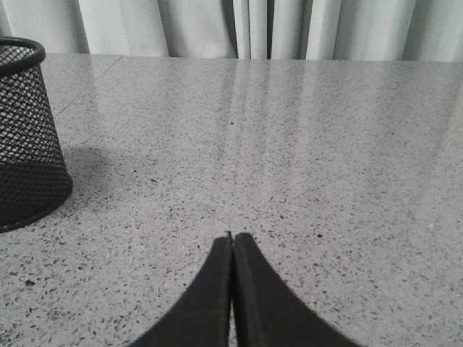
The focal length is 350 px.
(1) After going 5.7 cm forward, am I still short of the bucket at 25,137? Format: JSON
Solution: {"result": true}
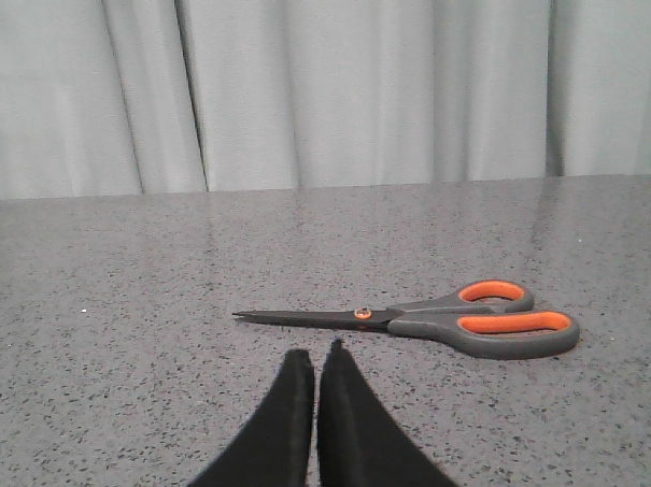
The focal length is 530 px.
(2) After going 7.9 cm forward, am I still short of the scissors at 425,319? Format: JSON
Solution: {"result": true}
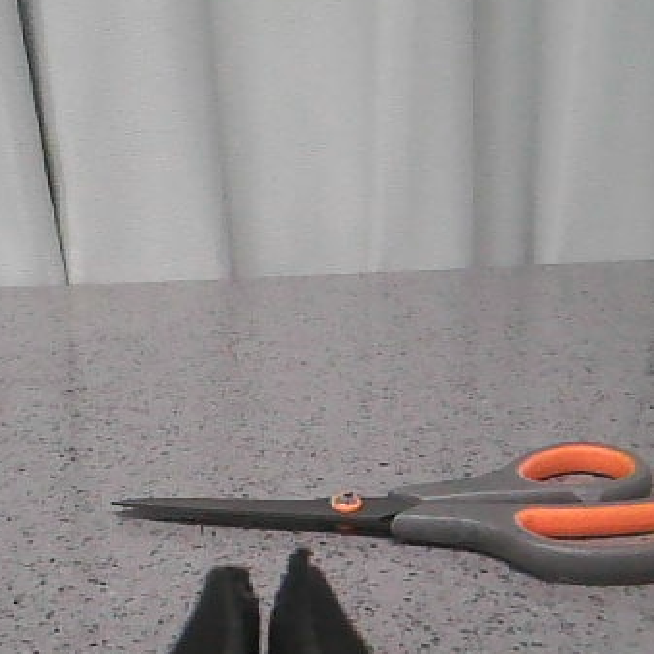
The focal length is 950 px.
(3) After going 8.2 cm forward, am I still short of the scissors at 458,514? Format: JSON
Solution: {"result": true}
